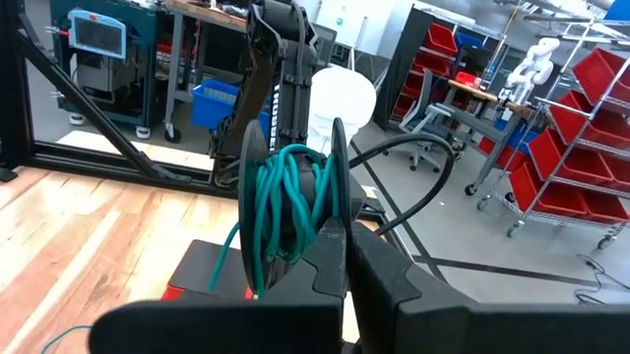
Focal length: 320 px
From the camera, the point at (x=596, y=267) is more distant than the point at (x=141, y=273) by 2.19 m.
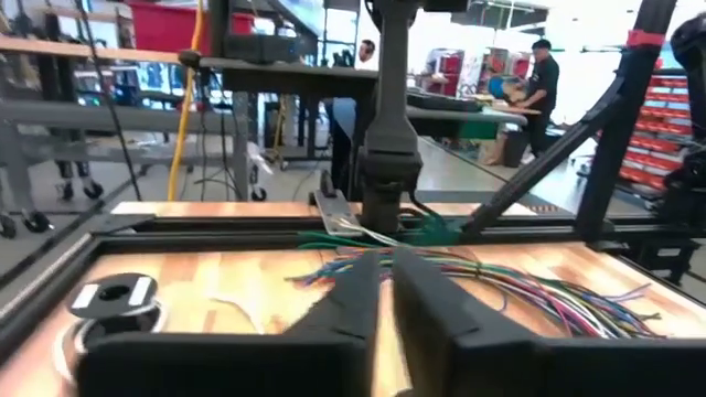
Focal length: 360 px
From the camera, the point at (x=132, y=303) is more distant than the point at (x=430, y=271) by 0.22 m.
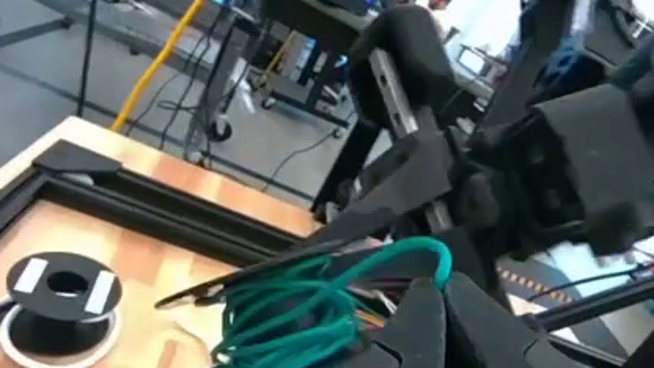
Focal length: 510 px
From the camera, the point at (x=280, y=68) is more distant than the point at (x=132, y=14) by 1.48 m.
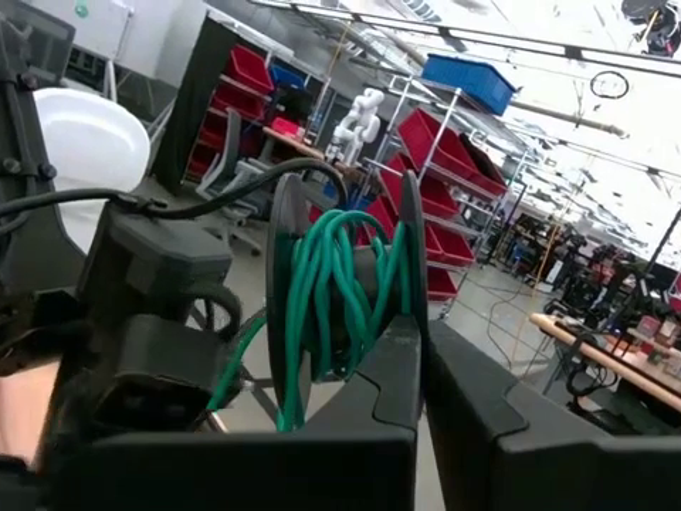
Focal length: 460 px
From the camera, the point at (x=596, y=23) is more distant than the point at (x=290, y=314) by 3.47 m.
